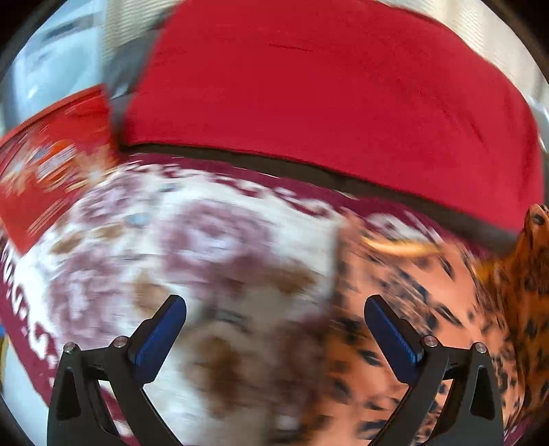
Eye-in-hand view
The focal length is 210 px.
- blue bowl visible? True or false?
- False
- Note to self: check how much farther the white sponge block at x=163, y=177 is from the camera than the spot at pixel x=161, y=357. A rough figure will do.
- Not in the image
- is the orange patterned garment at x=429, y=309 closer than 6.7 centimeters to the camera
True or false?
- False
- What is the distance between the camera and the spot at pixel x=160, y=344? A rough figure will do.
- Approximately 7 centimeters
